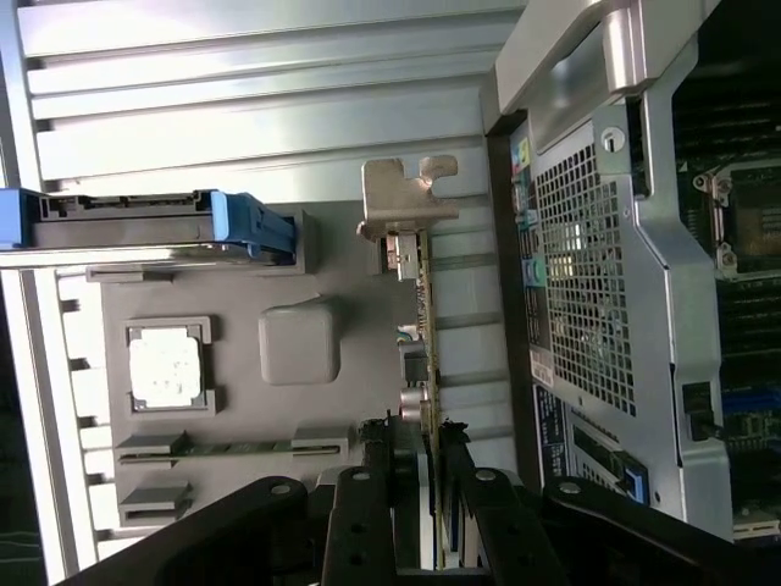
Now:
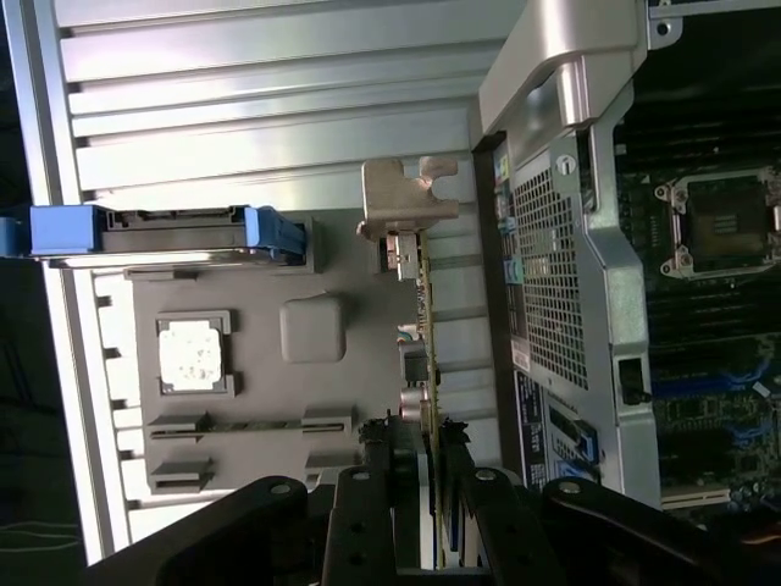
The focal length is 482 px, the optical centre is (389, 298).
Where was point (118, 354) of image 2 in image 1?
[87, 365]
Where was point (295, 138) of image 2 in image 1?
[289, 121]
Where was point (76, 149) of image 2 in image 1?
[36, 133]
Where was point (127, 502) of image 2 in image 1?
[96, 532]
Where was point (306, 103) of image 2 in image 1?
[303, 81]
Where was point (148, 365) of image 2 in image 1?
[118, 379]
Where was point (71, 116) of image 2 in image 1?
[30, 96]
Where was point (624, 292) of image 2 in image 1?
[690, 298]
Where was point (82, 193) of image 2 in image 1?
[44, 183]
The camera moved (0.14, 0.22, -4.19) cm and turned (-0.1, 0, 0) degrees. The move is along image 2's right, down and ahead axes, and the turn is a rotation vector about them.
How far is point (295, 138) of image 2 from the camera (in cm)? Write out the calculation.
Match in image 1: (289, 121)
Lens distortion: small
Corrected for the turn = (289, 121) rotated by (0.1, 0, 0) degrees = (289, 120)
Disparity in y = 120 - 138 = -18 px
Pixels from centre = 120 - 298 = -178 px
Depth = (focal length * move down - pixels from centre * move ahead) / disparity = (482 * 0.22 - (-178) * (-4.19)) / (-18) = (106.04 - 745.82) / (-18) = -639.78 / (-18) = 35.5 cm
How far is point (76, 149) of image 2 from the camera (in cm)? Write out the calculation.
Match in image 1: (36, 133)
Lens distortion: small
Corrected for the turn = (36, 133) rotated by (0.1, 0, 0) degrees = (36, 132)
Disparity in x = 36 - 76 = -40 px
Pixels from centre = 36 - 389 = -353 px
Depth = (focal length * move right - pixels from centre * move ahead) / disparity = (482 * 0.14 - (-353) * (-4.19)) / (-40) = (67.48 - 1479.07) / (-40) = -1411.59 / (-40) = 35.3 cm
